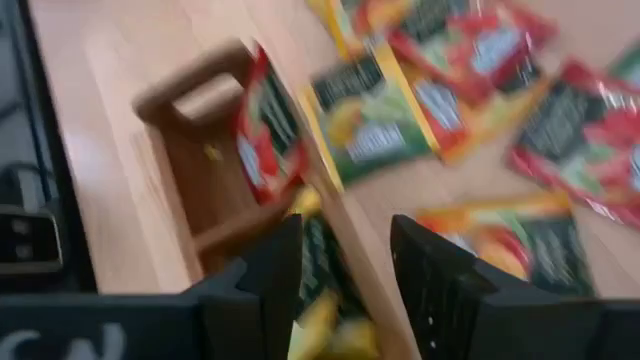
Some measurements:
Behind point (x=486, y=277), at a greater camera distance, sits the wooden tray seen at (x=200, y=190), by 12.7 cm.
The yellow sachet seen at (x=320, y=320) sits 13.8 cm from the camera.
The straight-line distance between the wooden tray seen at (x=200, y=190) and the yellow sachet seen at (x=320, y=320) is 10.3 cm.
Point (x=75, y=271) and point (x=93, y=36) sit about 20.9 cm from each other.
